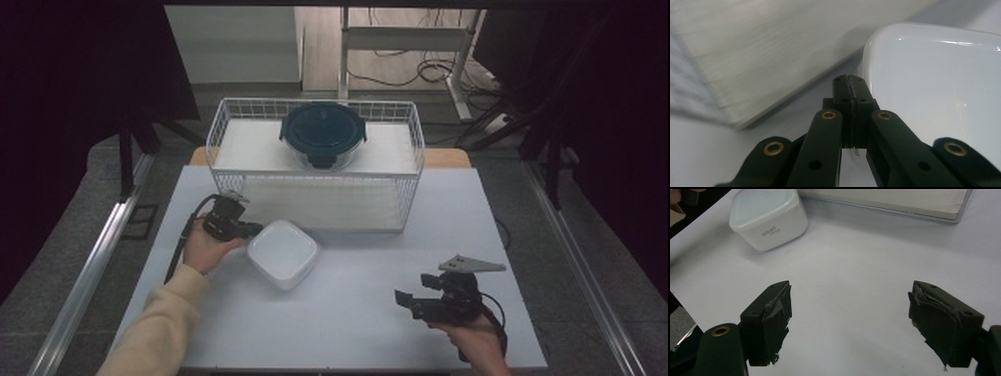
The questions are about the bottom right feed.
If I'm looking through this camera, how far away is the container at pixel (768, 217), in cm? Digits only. 25.9
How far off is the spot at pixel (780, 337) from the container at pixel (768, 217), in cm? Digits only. 22.9
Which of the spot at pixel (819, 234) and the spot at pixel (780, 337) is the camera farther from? spot at pixel (819, 234)
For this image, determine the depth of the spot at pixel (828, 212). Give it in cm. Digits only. 30.3
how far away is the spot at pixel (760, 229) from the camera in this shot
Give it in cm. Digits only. 26.8
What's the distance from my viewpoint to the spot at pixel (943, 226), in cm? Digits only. 22.0
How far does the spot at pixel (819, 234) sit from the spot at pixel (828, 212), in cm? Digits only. 5.1
